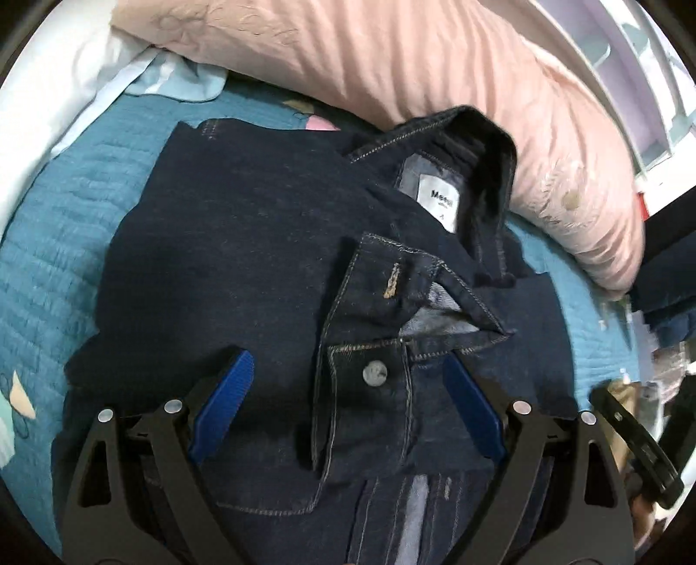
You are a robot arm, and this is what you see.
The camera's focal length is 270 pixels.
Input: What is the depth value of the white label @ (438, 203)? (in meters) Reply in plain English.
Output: In camera coordinates, the white label @ (438, 203) has a depth of 0.221 m.
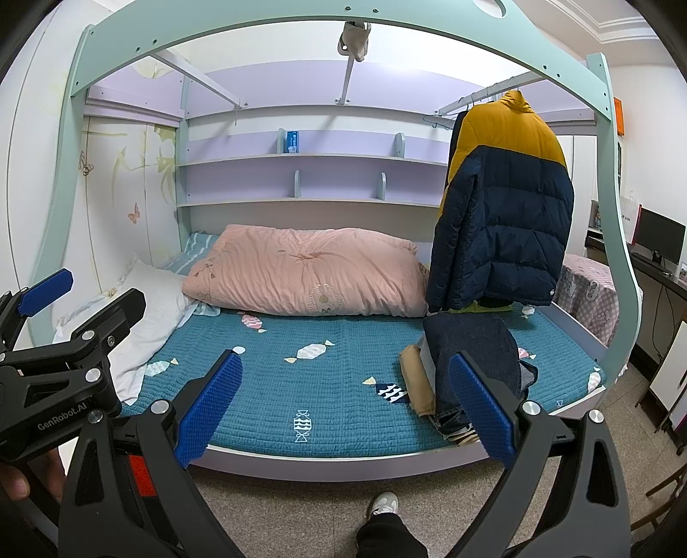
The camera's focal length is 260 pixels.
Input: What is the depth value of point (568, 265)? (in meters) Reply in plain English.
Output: In camera coordinates, point (568, 265) has a depth of 0.844 m.
